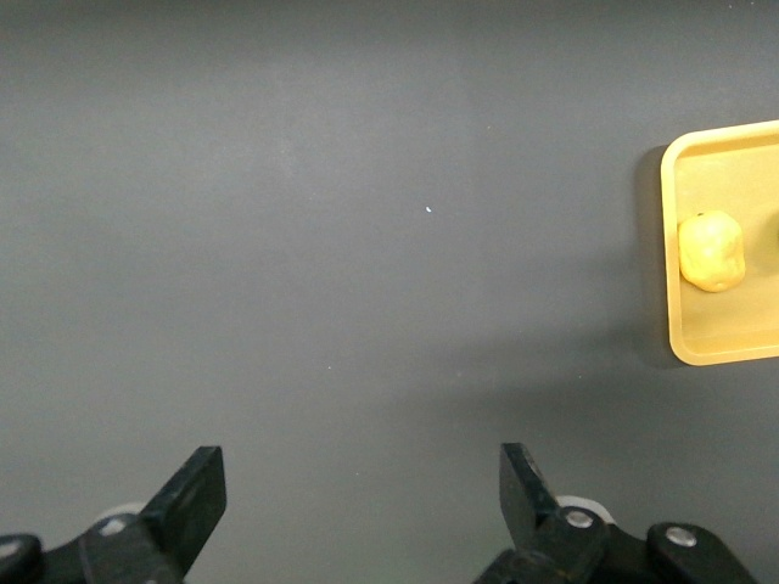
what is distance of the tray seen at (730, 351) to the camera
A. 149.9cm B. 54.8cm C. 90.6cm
B

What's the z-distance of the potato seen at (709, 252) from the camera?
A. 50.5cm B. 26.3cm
A

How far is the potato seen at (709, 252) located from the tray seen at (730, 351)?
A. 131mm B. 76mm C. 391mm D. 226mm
A

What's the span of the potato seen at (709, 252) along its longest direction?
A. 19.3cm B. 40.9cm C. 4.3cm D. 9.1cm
D

